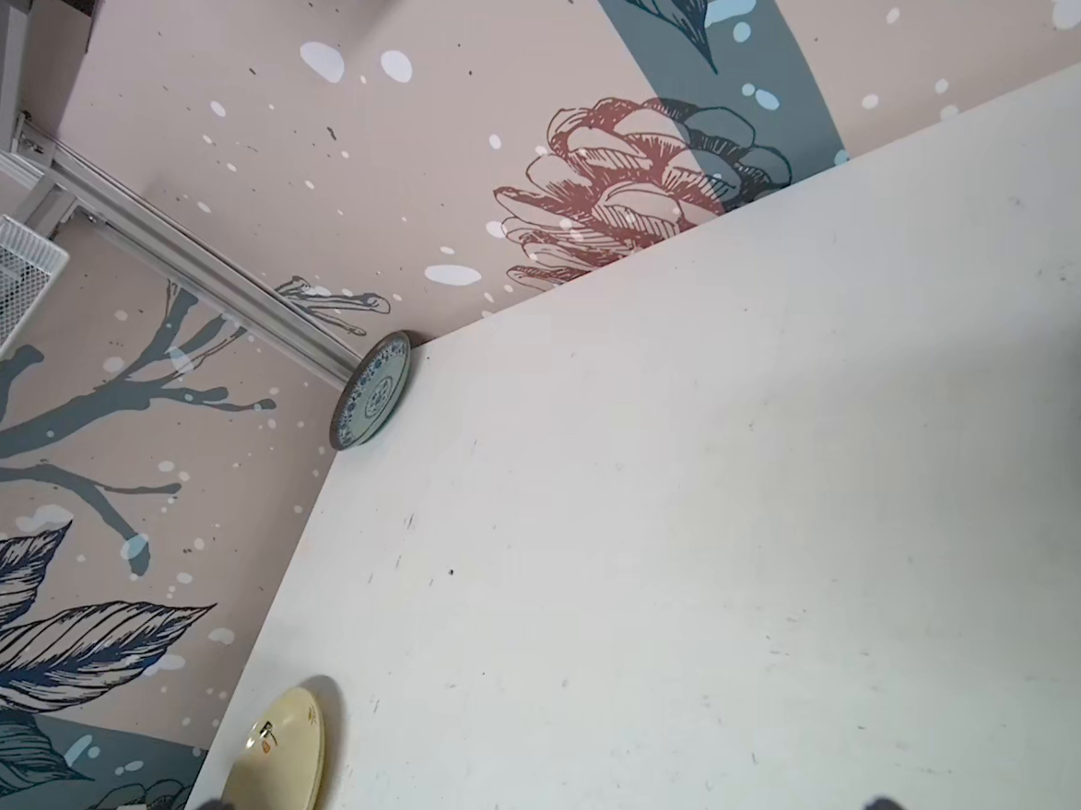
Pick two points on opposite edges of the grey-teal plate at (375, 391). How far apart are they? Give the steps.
Actual size ≈ 14.9 cm
Edges: (341, 450), (407, 333)
Size in pixels = √((407 − 341)² + (450 − 333)²) = 134 px
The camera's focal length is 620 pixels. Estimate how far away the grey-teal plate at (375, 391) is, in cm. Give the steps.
Distance = focal length × actual size / size in pixels = 620 × 14.9 / 134 = 68.9 cm
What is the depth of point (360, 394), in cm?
74.5
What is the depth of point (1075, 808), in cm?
19.1
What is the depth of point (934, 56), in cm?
33.6
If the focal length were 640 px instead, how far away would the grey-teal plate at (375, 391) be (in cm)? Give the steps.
Distance = focal length × actual size / size in pixels = 640 × 14.9 / 134 = 71.2 cm
